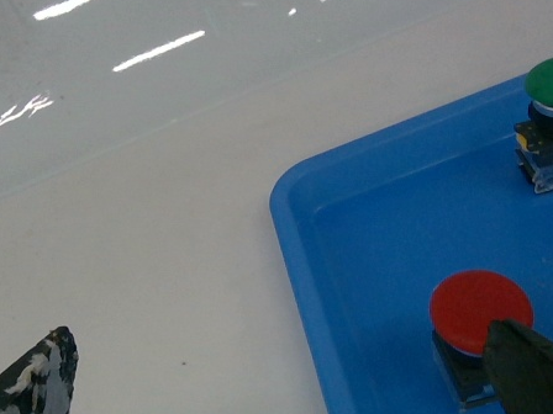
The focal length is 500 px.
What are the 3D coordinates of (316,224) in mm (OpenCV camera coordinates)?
(28, 13, 352)

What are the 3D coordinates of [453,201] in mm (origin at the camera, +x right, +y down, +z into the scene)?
(115, -3, 332)

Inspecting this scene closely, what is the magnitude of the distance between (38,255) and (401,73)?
0.361 m

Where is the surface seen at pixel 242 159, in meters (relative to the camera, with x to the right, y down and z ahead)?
(-0.030, -0.041, 0.434)

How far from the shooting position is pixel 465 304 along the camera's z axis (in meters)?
0.204

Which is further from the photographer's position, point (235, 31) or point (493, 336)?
point (235, 31)

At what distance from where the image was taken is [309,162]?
1.172ft

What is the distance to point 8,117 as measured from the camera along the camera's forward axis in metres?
0.505

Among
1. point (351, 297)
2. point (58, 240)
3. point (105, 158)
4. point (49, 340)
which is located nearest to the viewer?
point (49, 340)

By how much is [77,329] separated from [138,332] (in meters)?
0.057

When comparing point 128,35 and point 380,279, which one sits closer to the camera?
point 380,279

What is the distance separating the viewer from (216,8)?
48.3 cm

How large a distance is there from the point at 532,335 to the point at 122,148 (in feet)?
1.548

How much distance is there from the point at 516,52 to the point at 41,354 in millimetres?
434

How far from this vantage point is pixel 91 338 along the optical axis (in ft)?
1.146

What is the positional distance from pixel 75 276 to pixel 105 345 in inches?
3.30

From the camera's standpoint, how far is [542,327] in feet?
0.861

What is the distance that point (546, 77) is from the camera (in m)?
0.275

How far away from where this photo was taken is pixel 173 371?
1.020ft

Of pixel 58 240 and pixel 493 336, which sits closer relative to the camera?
pixel 493 336

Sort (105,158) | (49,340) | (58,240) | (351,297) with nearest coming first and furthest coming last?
(49,340), (351,297), (58,240), (105,158)

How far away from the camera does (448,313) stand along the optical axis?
20.4 cm

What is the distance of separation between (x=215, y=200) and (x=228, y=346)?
13.7 centimetres
